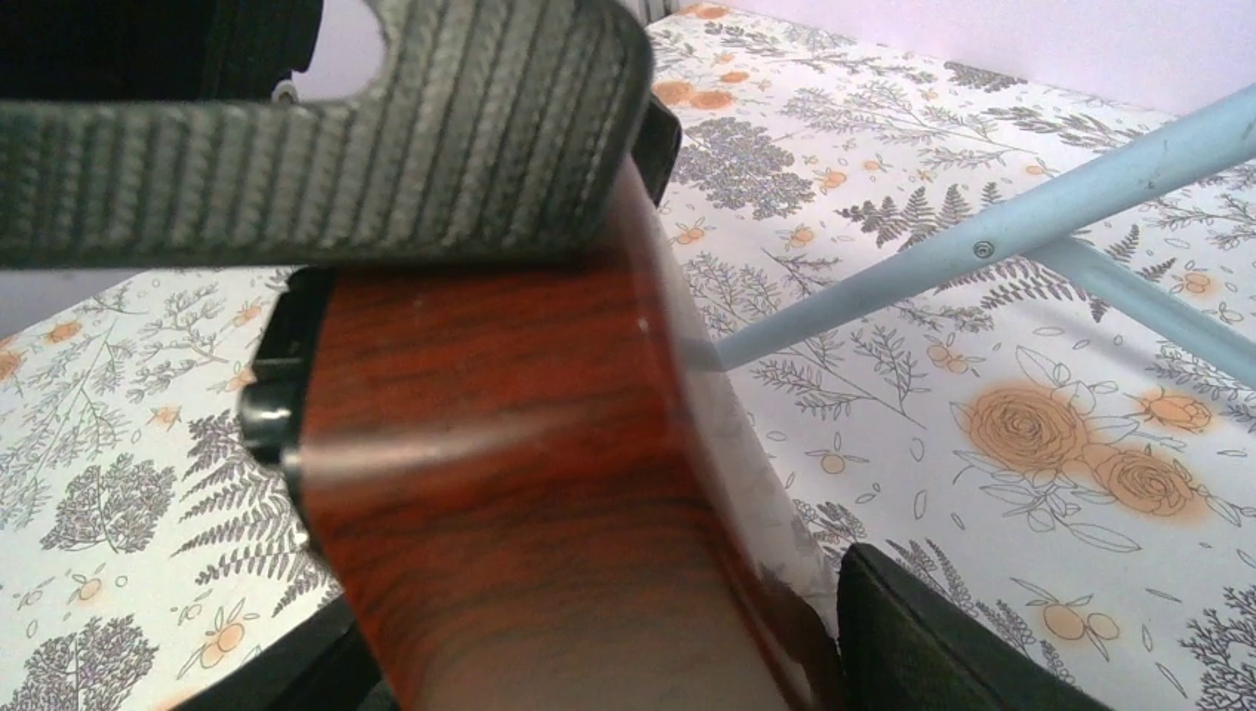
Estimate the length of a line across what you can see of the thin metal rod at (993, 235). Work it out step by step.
Physical size ≈ 1.3 cm
Opposite edges: (982, 210), (1004, 257)
Apparent size = sqrt((1004 - 982)^2 + (257 - 210)^2) = 52 px
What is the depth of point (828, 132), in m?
0.42
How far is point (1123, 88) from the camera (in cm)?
38.6
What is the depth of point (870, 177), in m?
0.38
